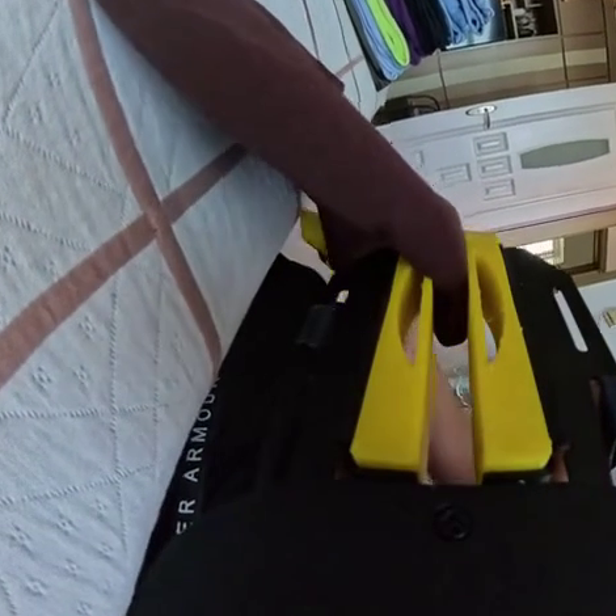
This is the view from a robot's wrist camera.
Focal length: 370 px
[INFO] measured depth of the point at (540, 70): 296.5 cm
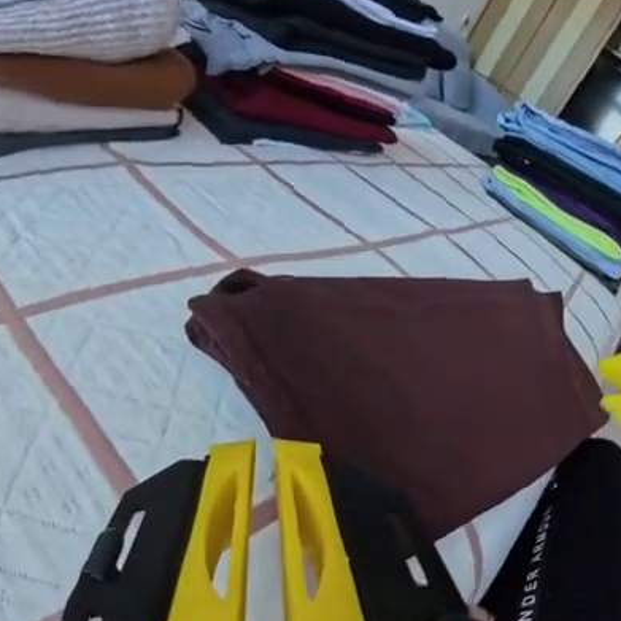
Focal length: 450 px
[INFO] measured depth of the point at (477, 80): 404.0 cm
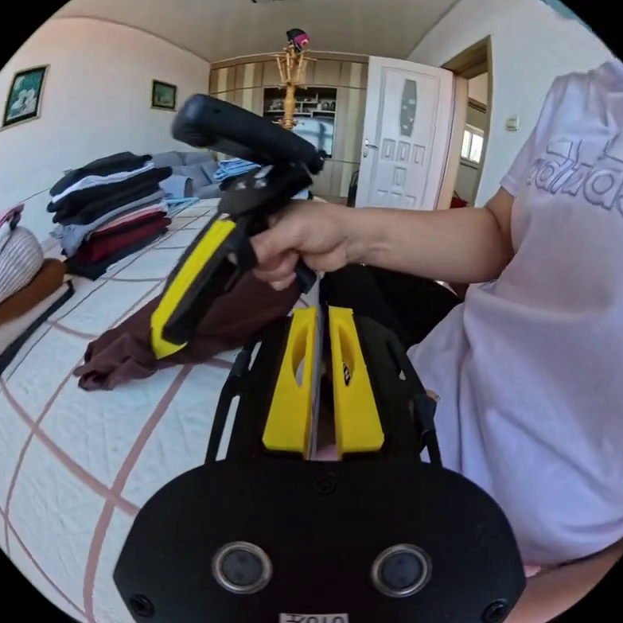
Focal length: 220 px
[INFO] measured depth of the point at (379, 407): 7.0 cm
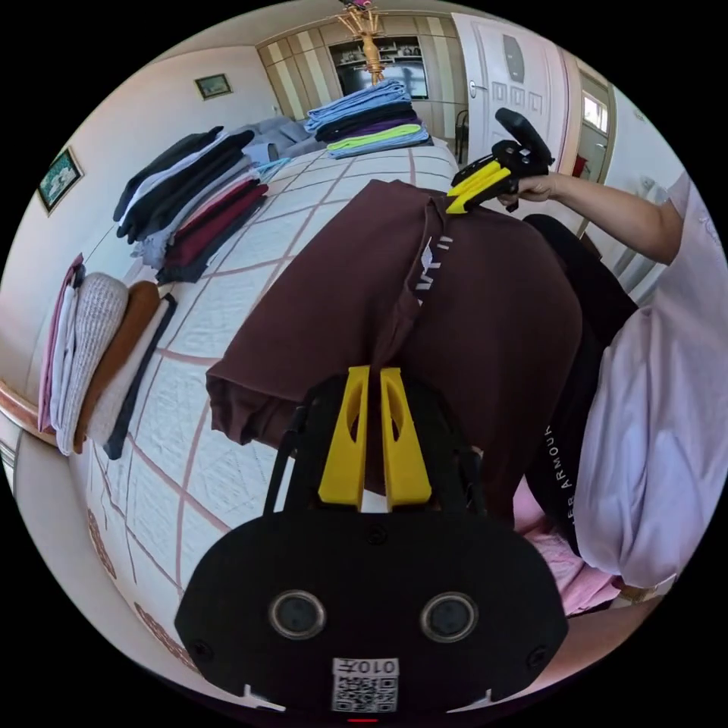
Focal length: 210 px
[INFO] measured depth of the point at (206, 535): 17.8 cm
